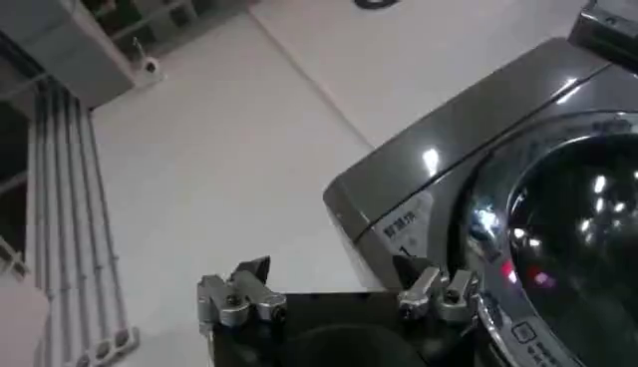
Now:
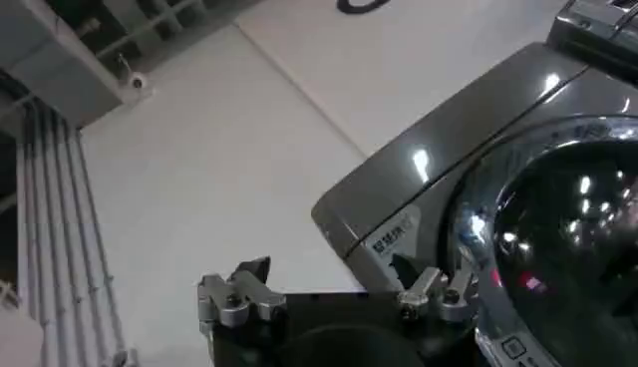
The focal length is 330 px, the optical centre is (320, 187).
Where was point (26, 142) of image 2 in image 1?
[38, 120]
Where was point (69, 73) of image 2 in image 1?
[83, 53]
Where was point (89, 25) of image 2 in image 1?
[105, 6]
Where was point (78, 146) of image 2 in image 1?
[89, 126]
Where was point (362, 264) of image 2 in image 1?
[372, 250]
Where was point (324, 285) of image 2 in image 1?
[327, 276]
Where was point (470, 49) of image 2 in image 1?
[486, 48]
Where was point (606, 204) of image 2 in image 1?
[621, 204]
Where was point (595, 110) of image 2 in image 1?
[615, 105]
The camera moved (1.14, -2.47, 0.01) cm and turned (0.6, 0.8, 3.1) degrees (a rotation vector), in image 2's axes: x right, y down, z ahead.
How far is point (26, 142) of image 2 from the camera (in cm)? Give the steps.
Match in image 1: (38, 120)
Lens distortion: small
Without the rotation = (38, 120) rotated by (-0.6, -0.8, -3.1) degrees = (27, 138)
Parallax in y = 138 − 142 = -4 px, too small to triangulate
Depth by eye ≈ 245.9 cm
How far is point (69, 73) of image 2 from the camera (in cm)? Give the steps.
Match in image 1: (83, 53)
Lens distortion: small
Without the rotation = (83, 53) rotated by (-0.6, -0.8, -3.1) degrees = (70, 69)
Parallax in y = 69 − 73 = -4 px, too small to triangulate
Depth by eye ≈ 217.0 cm
